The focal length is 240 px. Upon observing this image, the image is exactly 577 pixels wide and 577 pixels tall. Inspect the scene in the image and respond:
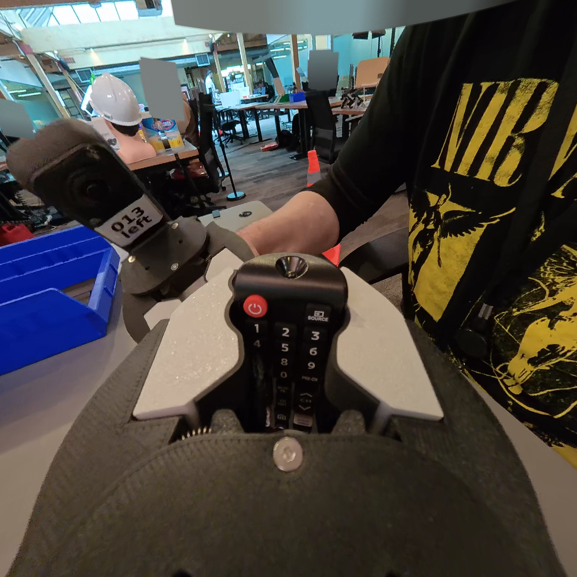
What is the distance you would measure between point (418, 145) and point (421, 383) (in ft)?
1.078

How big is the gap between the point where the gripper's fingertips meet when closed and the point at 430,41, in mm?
286

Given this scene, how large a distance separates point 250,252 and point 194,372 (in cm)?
11.0

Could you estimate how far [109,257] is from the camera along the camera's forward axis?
0.445 m

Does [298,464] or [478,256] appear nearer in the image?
[298,464]

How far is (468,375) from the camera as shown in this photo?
0.264 metres

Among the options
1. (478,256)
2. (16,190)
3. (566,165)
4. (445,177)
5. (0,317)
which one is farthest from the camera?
(16,190)

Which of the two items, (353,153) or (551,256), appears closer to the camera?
(551,256)

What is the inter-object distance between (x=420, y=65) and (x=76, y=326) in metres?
0.516

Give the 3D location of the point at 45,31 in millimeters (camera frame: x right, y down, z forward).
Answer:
(-4566, -4838, 4555)

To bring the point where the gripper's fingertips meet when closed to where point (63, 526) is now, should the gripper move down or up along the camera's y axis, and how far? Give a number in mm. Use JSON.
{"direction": "down", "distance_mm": 53}

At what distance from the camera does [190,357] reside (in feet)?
0.245

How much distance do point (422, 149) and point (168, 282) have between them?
30.5 cm

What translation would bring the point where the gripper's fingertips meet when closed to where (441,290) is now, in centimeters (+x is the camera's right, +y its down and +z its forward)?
(18.0, 1.3, 14.3)

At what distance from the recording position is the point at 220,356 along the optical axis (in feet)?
0.245

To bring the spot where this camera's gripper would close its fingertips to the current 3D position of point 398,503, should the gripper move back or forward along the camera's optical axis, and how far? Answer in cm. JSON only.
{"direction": "back", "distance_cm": 10.0}

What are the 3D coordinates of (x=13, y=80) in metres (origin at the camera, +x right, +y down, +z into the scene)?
(-5.270, -3.986, 4.637)

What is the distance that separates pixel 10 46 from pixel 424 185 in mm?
8108

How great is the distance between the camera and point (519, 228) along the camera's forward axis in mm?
200

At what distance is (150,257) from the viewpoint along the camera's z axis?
18.2 cm

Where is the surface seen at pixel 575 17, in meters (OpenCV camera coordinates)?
(0.185, -0.175, 0.157)

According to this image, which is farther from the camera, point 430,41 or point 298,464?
point 430,41

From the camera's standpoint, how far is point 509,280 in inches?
8.38

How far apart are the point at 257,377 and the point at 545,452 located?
0.251 meters

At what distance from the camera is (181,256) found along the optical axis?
17.5 cm

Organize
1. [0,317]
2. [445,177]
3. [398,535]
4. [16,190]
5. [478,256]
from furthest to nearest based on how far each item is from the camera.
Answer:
[16,190] > [0,317] > [445,177] > [478,256] > [398,535]

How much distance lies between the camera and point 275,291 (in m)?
0.087
